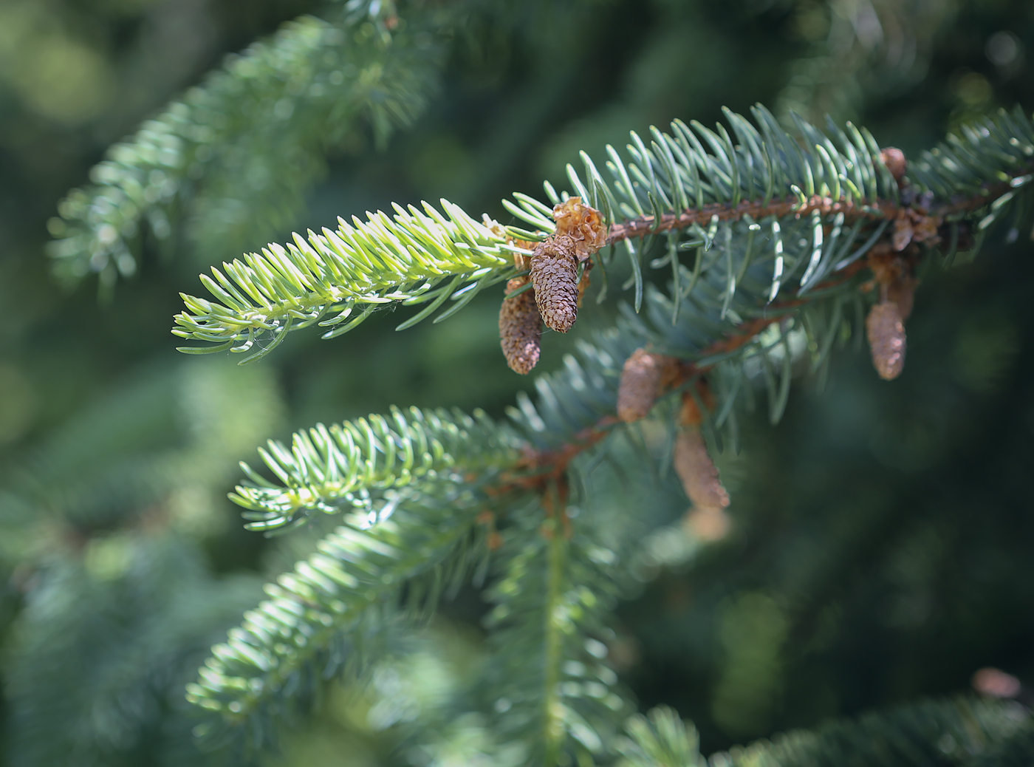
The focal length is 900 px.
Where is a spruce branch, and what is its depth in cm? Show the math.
Location: (334, 612)
Edges: (198, 728), (478, 497)
Apparent size = sqrt((478 - 198)**2 + (728 - 497)**2) = 363 px
True size ~ 9.6 cm
Depth = focal length * true size / apparent size = 900 * 9.6 / 363 = 23.8 cm
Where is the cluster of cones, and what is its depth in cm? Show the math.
Location: (550, 281)
Edges: (509, 364), (587, 205)
Apparent size = sqrt((587 - 509)**2 + (364 - 205)**2) = 177 px
True size ~ 3.6 cm
Depth = focal length * true size / apparent size = 900 * 3.6 / 177 = 18.3 cm
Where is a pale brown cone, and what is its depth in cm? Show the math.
Location: (520, 328)
Edges: (517, 278), (522, 375)
Apparent size = sqrt((522 - 517)**2 + (375 - 278)**2) = 97 px
True size ~ 2.1 cm
Depth = focal length * true size / apparent size = 900 * 2.1 / 97 = 19.5 cm
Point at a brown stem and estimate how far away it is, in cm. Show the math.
Location: (747, 329)
Edges: (495, 491), (1021, 172)
Apparent size = sqrt((1021 - 495)**2 + (491 - 172)**2) = 615 px
True size ~ 14.3 cm
Depth = focal length * true size / apparent size = 900 * 14.3 / 615 = 20.9 cm
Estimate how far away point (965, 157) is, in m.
0.211
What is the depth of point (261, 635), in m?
0.232
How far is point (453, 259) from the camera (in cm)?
18.4
